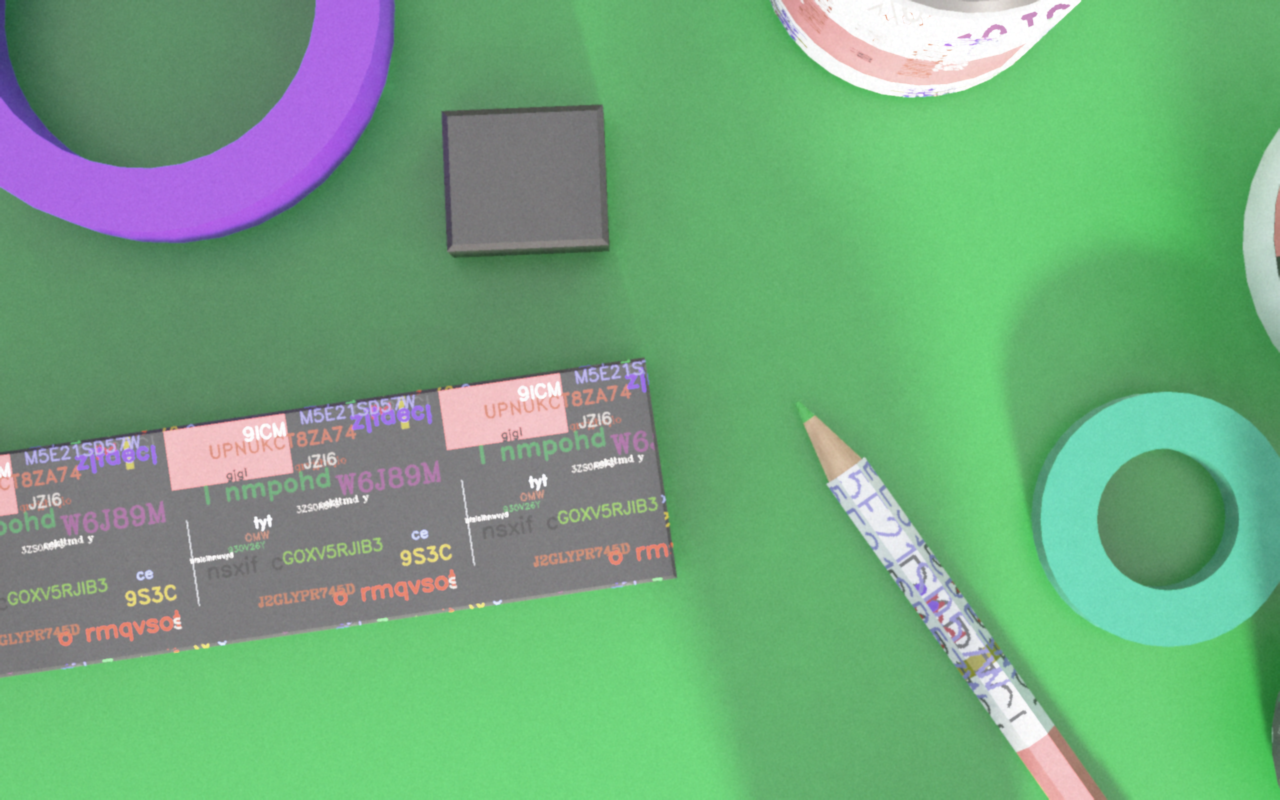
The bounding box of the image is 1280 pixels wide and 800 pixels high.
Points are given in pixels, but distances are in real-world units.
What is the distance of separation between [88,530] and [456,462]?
0.269 feet

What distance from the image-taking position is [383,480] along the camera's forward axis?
2.587 feet

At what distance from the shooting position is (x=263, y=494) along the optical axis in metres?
0.789

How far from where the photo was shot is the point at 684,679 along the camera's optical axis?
827 mm

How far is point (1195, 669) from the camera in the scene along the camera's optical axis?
827 millimetres

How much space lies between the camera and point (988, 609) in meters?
0.827

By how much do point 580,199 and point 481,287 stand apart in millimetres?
45

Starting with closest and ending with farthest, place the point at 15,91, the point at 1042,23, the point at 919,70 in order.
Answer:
the point at 1042,23 < the point at 919,70 < the point at 15,91

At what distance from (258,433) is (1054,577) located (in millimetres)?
181

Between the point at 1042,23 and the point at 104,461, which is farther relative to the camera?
the point at 104,461

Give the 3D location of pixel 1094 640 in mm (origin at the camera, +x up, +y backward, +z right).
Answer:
(-55, -827, 104)

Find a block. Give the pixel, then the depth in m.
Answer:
(525,181), 0.794 m

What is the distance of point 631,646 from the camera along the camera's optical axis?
827 mm

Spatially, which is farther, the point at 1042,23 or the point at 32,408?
the point at 32,408

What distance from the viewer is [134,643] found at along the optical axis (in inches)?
31.04

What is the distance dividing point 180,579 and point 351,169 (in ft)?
0.348

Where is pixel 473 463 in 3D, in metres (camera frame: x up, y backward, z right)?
(-0.014, -0.789, -0.036)

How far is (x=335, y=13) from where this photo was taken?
0.780 meters
